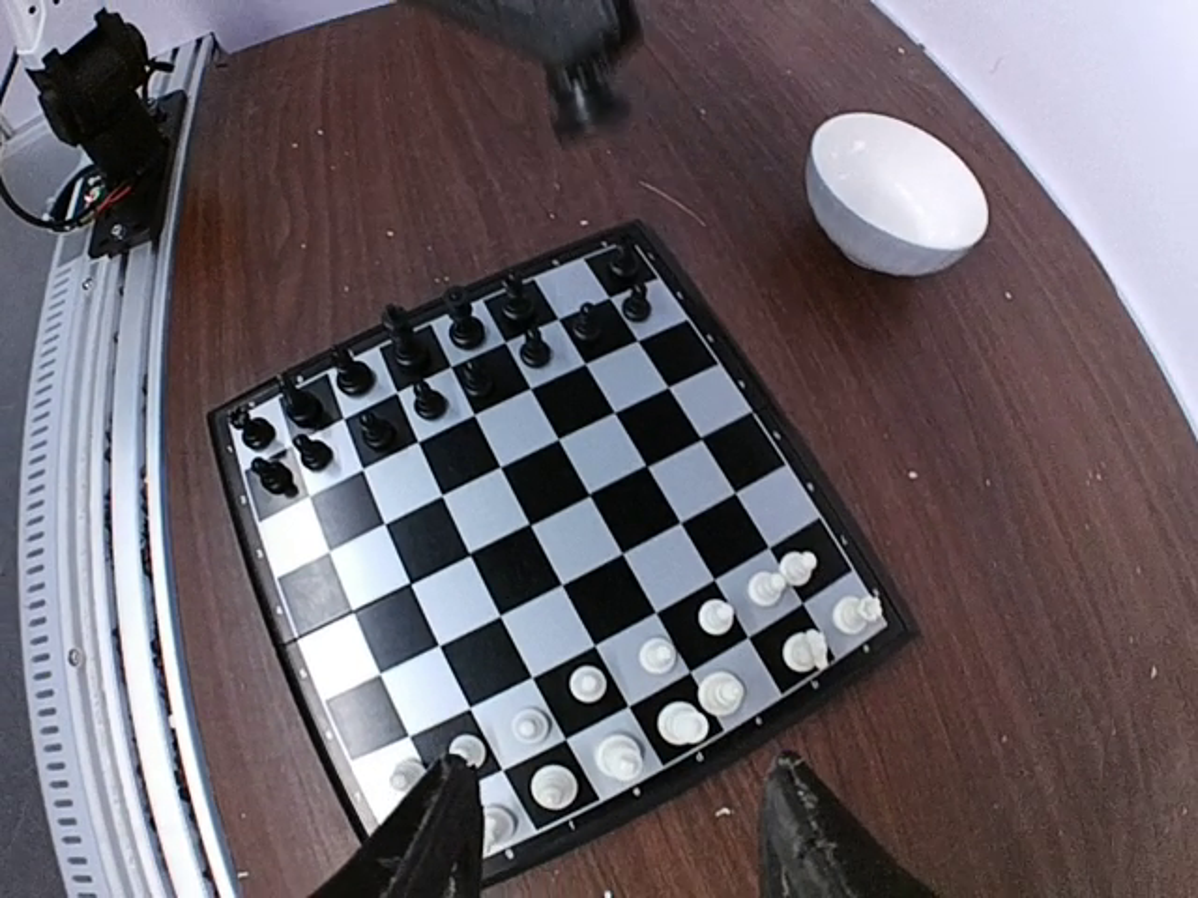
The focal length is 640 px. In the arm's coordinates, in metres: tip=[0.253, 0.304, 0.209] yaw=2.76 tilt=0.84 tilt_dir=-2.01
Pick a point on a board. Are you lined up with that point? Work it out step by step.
Board: at (564, 534)
Going straight down, the gripper lands at: (594, 741)
Gap right in the image ≈ -0.013 m
Gap up in the image ≈ 0.095 m
Image right, in the arm's axes = (cos(yaw), sin(yaw)) = (cos(2.76), sin(2.76)) = (-0.928, 0.372)
Image up, in the arm's axes = (-sin(yaw), cos(yaw)) = (-0.372, -0.928)
Move = gap right × image right + gap up × image up = -0.013 × (-0.928, 0.372) + 0.095 × (-0.372, -0.928) = (-0.023, -0.093) m
New position = tip + move = (0.253, 0.304) + (-0.023, -0.093) = (0.230, 0.211) m
Distance to move = √((-0.023)² + (-0.093)²) = 0.096 m
Lined up (within 0.02 m)? 0.096 ≥ 0.02, so no
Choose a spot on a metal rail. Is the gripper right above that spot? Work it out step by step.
Metal rail: at (94, 564)
Going straight down, the gripper lands at: (594, 741)
Gap right in the image ≈ -0.297 m
Gap up in the image ≈ 0.068 m
Image right, in the arm's axes = (cos(yaw), sin(yaw)) = (cos(2.76), sin(2.76)) = (-0.928, 0.372)
Image up, in the arm's axes = (-sin(yaw), cos(yaw)) = (-0.372, -0.928)
Move = gap right × image right + gap up × image up = -0.297 × (-0.928, 0.372) + 0.068 × (-0.372, -0.928) = (0.250, -0.174) m
New position = tip + move = (0.253, 0.304) + (0.250, -0.174) = (0.503, 0.130) m
Distance to move = √(0.250² + (-0.174)²) = 0.305 m
Lined up (within 0.02 m)? 0.305 ≥ 0.02, so no
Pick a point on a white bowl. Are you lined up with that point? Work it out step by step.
White bowl: at (897, 193)
Going straight down, the gripper lands at: (594, 741)
Gap right in the image ≈ 0.208 m
Gap up in the image ≈ 0.326 m
Image right, in the arm's axes = (cos(yaw), sin(yaw)) = (cos(2.76), sin(2.76)) = (-0.928, 0.372)
Image up, in the arm's axes = (-sin(yaw), cos(yaw)) = (-0.372, -0.928)
Move = gap right × image right + gap up × image up = 0.208 × (-0.928, 0.372) + 0.326 × (-0.372, -0.928) = (-0.314, -0.225) m
New position = tip + move = (0.253, 0.304) + (-0.314, -0.225) = (-0.061, 0.079) m
Distance to move = √((-0.314)² + (-0.225)²) = 0.386 m
Lined up (within 0.02 m)? 0.386 ≥ 0.02, so no
